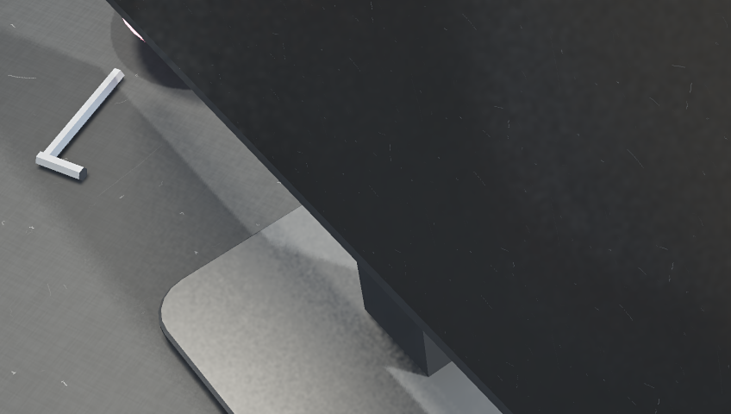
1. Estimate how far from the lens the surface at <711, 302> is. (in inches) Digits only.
17.0
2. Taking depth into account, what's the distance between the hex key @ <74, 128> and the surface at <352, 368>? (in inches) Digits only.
9.9
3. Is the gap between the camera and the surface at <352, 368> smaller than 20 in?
no
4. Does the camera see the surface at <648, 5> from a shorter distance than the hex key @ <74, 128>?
yes
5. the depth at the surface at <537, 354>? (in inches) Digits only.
22.4
